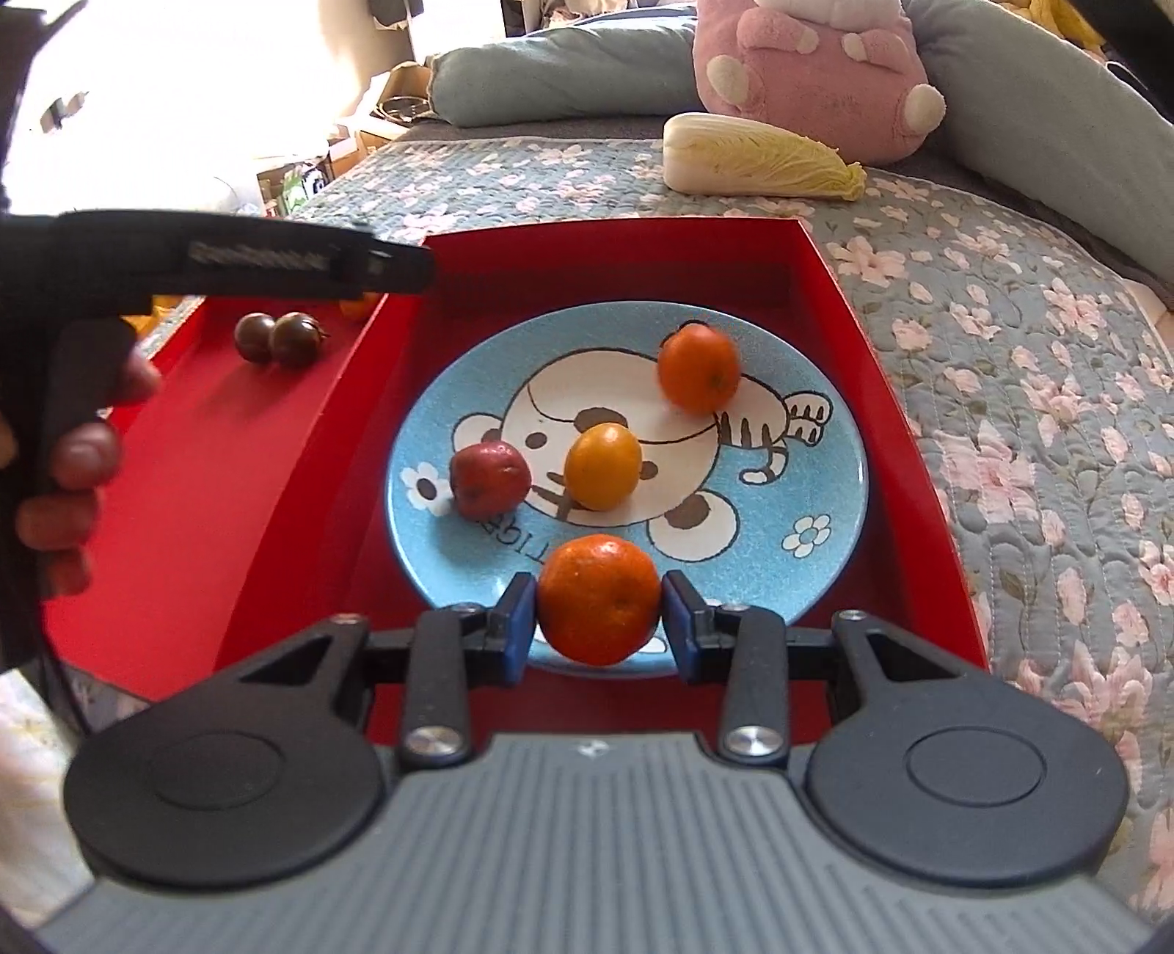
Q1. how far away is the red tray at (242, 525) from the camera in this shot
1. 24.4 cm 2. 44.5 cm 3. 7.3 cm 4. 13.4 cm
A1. 1. 24.4 cm

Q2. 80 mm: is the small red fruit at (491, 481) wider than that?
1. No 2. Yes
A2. 1. No

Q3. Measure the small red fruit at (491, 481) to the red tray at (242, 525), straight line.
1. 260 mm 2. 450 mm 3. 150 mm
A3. 3. 150 mm

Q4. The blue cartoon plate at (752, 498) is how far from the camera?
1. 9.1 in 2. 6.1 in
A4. 1. 9.1 in

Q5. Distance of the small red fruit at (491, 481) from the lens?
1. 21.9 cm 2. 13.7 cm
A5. 1. 21.9 cm

